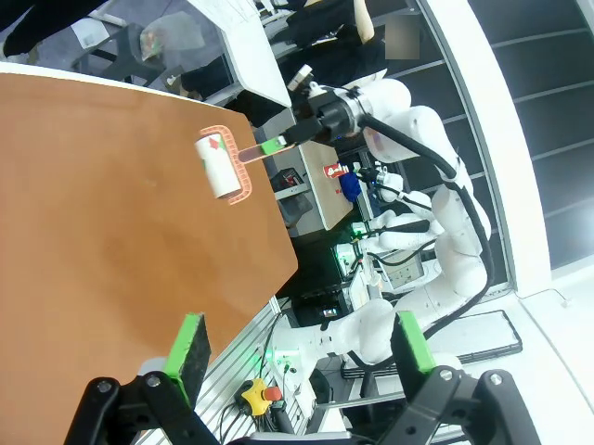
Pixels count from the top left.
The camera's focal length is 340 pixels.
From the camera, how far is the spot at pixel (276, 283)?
99.3 cm
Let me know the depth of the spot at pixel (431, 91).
328.1 cm
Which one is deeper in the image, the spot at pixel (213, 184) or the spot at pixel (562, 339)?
the spot at pixel (562, 339)
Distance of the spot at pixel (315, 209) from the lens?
211.3 cm
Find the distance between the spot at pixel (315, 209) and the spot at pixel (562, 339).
264.0 cm
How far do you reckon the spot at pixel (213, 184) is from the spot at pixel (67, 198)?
23.9 cm
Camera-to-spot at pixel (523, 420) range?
7.4 cm
